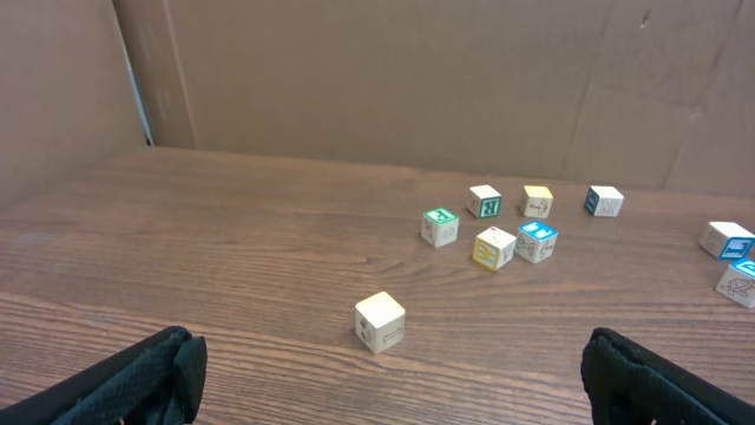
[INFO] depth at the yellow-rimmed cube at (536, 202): 479 millimeters
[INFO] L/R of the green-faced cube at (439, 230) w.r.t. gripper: right
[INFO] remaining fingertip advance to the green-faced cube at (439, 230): 296 millimeters
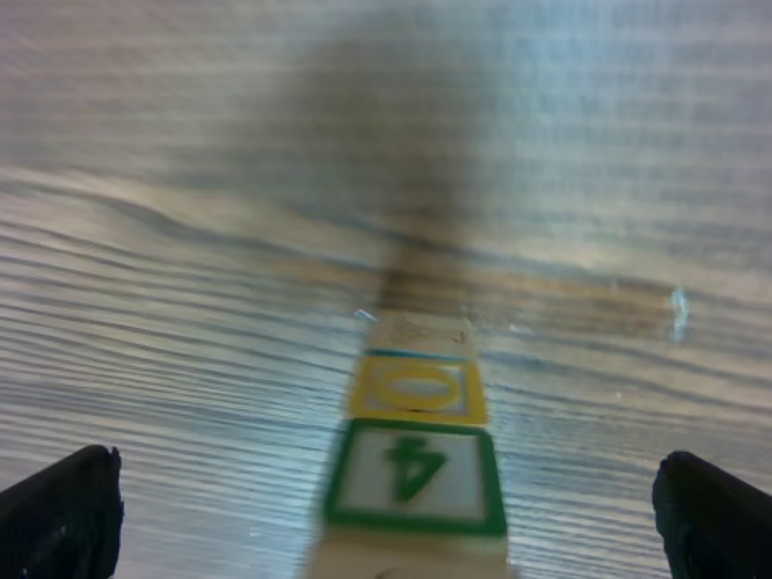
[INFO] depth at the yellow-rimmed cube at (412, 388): 117 millimeters
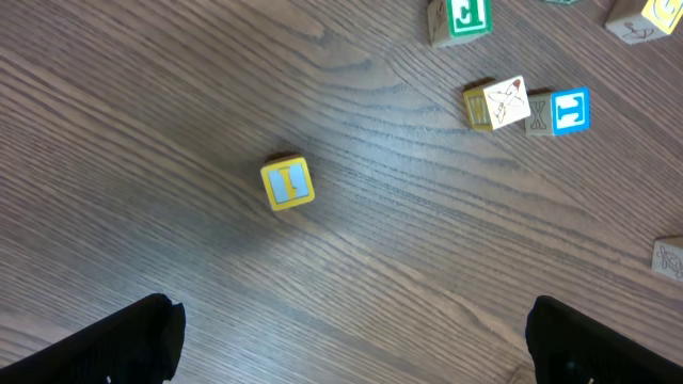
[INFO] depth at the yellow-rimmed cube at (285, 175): 225 millimeters
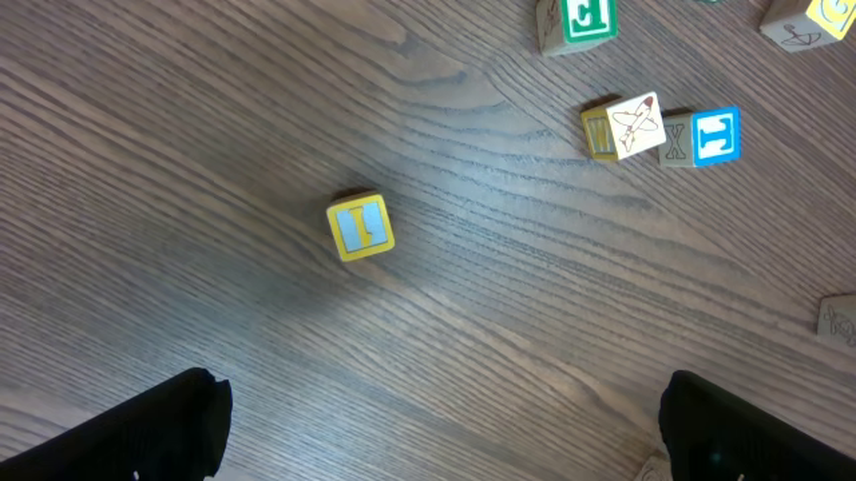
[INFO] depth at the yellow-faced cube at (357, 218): 224 millimeters
